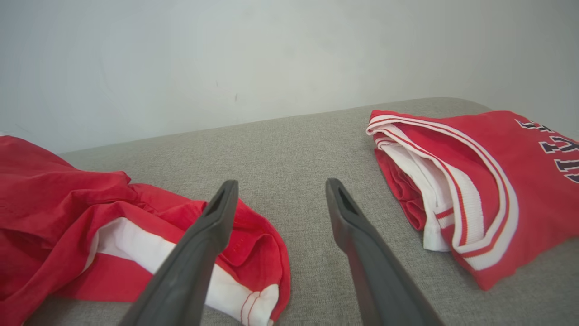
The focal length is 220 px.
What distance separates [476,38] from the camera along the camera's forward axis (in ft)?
1.325

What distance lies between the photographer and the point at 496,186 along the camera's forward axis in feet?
0.490

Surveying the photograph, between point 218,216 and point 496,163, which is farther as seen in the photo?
point 496,163

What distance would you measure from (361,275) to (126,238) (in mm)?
169

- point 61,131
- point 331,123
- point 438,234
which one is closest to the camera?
point 438,234

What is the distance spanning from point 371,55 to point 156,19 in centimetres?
40.6

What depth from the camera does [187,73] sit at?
0.445m

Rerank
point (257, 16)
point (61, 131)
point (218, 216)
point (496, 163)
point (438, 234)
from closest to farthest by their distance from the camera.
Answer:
point (218, 216) < point (438, 234) < point (496, 163) < point (257, 16) < point (61, 131)

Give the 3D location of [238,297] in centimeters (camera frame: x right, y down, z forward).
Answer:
(-2.8, 6.4, 12.1)

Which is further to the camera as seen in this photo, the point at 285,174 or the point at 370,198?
the point at 285,174

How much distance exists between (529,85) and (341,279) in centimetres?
63.3

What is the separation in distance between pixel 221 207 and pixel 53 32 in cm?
60.8

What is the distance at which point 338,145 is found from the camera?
0.258 metres

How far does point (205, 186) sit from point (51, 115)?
554mm

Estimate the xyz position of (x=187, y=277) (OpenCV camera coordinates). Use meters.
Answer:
(-0.029, 0.028, 0.064)

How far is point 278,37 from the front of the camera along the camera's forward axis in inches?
16.16

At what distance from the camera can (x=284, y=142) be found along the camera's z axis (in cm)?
28.0

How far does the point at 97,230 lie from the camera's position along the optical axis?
0.167 m

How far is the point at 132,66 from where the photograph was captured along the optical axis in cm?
43.5

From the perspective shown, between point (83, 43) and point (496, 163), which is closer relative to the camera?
point (496, 163)

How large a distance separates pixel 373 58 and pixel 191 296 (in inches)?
19.49

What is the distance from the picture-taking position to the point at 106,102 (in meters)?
0.474

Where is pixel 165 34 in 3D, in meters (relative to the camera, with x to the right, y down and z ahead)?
(-0.233, -0.274, 0.405)
